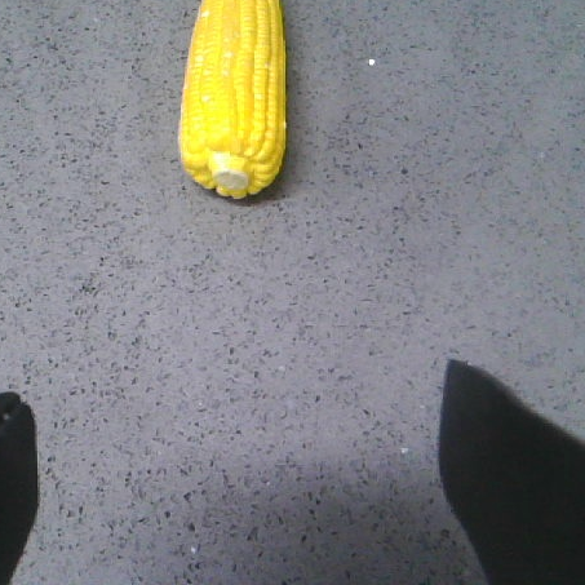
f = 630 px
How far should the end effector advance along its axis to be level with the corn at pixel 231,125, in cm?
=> 18.8
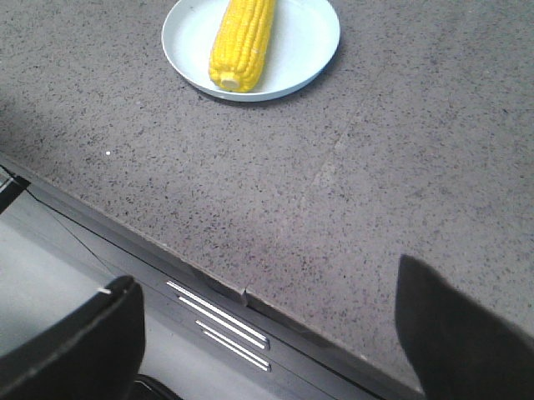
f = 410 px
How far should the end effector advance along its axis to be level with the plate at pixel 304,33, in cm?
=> 38.0
